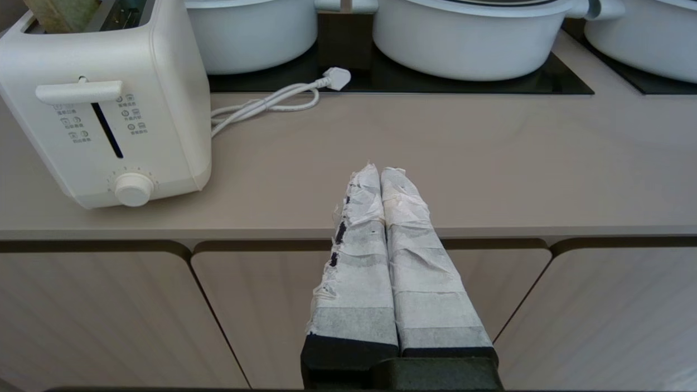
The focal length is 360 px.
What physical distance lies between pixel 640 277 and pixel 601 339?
17.8 centimetres

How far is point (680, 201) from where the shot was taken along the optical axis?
1.348 feet

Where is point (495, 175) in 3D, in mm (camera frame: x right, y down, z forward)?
(176, -24, 434)

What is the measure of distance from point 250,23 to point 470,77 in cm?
34.2

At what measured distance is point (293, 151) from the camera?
0.458m

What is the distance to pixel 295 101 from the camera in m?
0.537

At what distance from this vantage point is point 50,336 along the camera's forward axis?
1.705ft

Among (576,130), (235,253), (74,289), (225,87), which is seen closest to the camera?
(235,253)

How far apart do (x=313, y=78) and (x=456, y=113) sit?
22.9 cm

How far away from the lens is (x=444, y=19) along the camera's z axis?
1.724 ft

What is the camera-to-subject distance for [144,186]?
1.082ft

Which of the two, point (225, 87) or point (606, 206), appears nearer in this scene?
point (606, 206)

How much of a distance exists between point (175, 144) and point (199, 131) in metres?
0.027

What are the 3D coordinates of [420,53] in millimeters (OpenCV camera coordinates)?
(114, -225, 578)

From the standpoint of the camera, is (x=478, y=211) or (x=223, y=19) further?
(x=223, y=19)

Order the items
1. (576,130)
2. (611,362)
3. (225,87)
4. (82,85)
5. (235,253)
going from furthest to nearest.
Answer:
(611,362) > (225,87) > (576,130) > (235,253) > (82,85)

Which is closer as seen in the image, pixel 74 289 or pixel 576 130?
pixel 74 289

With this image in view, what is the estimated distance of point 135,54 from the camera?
279 mm

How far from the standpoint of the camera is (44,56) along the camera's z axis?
0.271m

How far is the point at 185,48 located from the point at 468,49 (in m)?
0.392

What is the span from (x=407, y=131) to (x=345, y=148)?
0.092 metres

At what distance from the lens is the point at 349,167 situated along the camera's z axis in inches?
17.28

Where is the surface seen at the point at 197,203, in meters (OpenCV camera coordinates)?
(-0.163, 0.009, 0.393)
